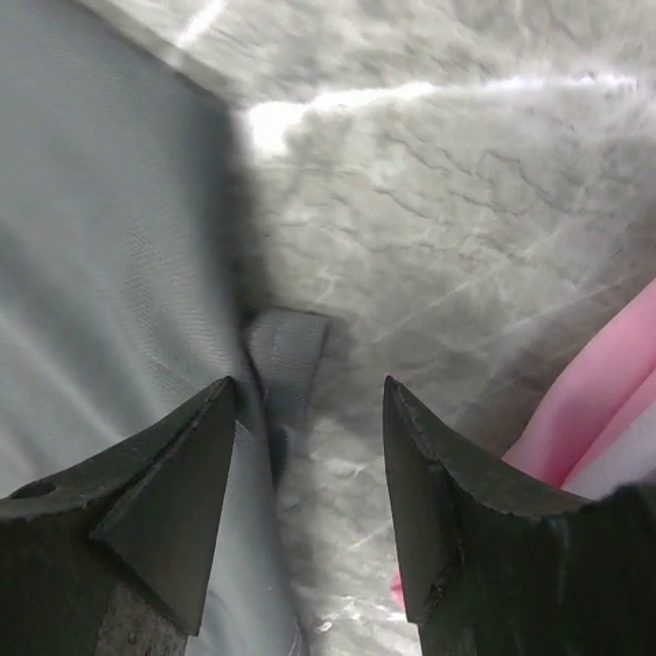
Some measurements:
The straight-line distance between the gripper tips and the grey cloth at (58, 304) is 8.4 cm.
